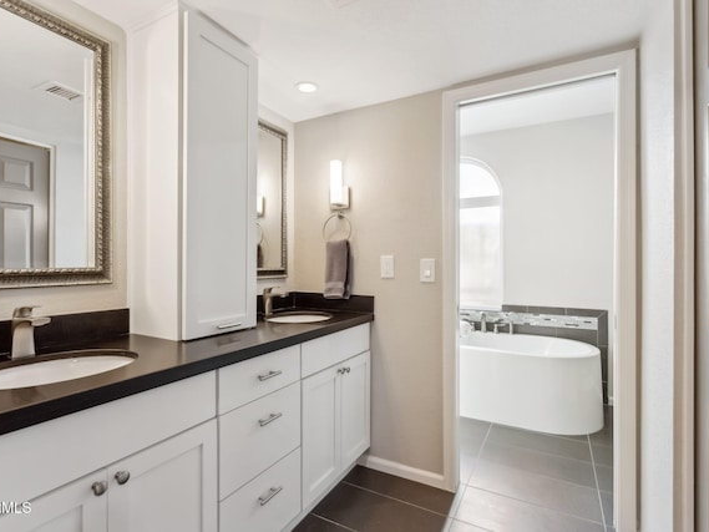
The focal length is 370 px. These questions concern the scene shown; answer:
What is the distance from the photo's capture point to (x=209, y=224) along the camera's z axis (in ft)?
4.87

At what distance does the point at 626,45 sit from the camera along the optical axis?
168 cm

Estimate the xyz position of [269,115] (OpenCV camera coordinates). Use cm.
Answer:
(-53, -94, 229)

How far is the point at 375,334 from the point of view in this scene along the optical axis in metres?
2.22

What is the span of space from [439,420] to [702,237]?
146 centimetres

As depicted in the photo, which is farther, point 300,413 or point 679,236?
point 300,413

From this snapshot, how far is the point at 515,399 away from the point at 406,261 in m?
1.47

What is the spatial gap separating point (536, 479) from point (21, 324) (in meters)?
2.47

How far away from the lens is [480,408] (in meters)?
2.88

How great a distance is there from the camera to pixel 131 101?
4.94 ft

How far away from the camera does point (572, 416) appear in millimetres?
2632

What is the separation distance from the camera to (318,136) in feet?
7.91

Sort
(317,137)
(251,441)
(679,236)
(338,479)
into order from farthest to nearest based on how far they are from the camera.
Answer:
(317,137) → (338,479) → (251,441) → (679,236)

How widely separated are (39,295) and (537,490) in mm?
2445

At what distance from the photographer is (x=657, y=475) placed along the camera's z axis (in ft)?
4.38

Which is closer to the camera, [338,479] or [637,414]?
[637,414]

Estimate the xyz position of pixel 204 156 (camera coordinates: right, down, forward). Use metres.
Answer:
(-0.60, -0.44, 1.46)

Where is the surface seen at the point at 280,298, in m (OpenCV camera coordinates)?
(-0.48, 0.21, 2.36)

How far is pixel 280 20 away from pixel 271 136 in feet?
2.81

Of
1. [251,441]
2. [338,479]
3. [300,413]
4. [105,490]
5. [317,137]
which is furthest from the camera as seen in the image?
[317,137]

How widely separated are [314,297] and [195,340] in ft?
3.52

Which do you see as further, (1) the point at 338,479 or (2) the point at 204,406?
(1) the point at 338,479

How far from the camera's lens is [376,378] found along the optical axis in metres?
2.22
